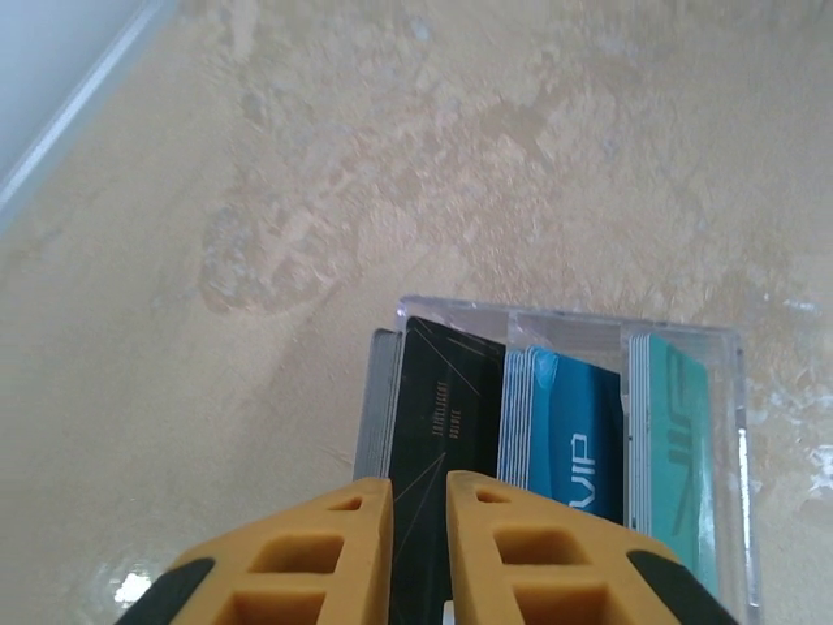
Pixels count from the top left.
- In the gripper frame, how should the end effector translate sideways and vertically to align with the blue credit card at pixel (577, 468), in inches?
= right: 1.8, down: 1.3
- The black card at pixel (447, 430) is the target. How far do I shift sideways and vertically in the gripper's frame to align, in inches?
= right: 0.3, down: 0.8
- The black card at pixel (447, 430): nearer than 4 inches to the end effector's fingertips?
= yes
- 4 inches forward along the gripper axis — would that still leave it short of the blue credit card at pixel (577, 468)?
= no
